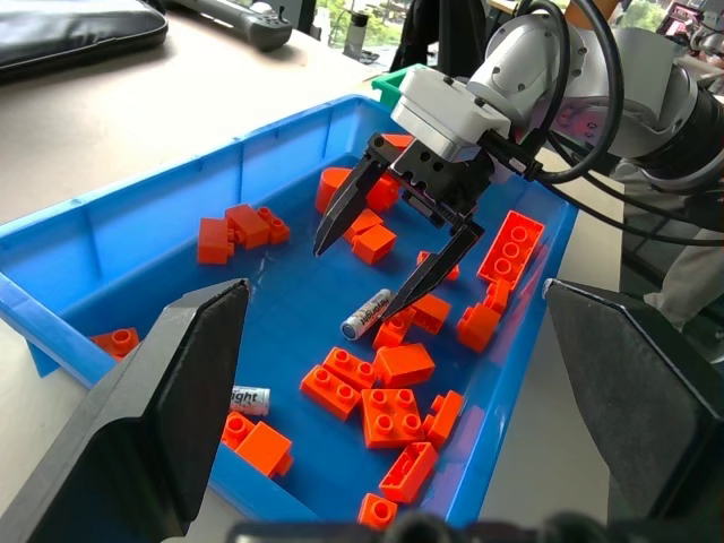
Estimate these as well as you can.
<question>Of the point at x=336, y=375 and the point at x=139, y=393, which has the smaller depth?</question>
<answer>The point at x=139, y=393.</answer>
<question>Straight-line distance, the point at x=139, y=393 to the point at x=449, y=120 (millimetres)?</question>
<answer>201 millimeters.</answer>
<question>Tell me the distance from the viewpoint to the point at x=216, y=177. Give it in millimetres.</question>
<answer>283 millimeters.</answer>
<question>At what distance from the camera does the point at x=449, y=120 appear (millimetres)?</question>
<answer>223 millimeters.</answer>
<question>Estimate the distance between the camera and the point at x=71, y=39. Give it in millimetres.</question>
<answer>425 millimeters.</answer>
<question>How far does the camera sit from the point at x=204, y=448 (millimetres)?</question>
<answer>76 millimeters.</answer>
